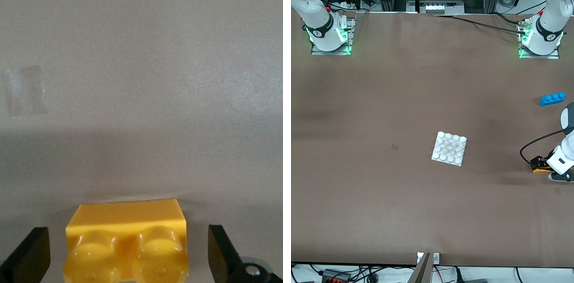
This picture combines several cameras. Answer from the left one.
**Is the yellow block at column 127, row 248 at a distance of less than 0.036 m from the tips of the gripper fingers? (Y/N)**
Y

